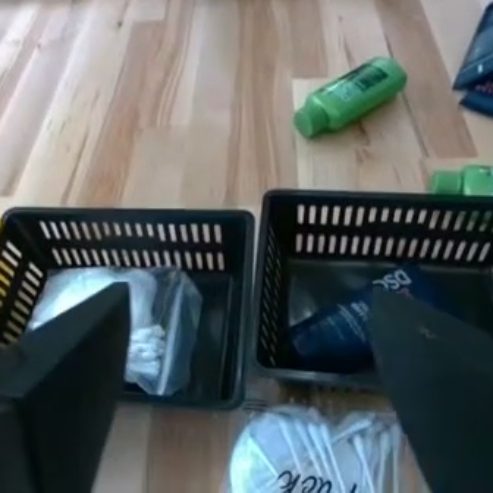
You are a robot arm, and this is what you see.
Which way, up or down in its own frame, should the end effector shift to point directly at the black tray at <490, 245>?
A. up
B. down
B
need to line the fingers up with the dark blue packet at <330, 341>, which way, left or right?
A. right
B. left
A
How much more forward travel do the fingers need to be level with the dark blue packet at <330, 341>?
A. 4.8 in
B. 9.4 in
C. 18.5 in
A
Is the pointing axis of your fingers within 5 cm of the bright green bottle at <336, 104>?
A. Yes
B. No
B
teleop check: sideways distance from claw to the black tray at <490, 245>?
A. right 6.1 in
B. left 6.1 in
A
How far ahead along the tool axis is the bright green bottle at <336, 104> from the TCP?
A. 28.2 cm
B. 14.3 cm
A
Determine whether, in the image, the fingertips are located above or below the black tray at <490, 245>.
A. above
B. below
B
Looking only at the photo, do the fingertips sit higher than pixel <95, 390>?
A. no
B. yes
B
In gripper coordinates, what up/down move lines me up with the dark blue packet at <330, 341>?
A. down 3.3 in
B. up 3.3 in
A
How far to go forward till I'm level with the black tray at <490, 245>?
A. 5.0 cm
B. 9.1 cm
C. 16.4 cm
C
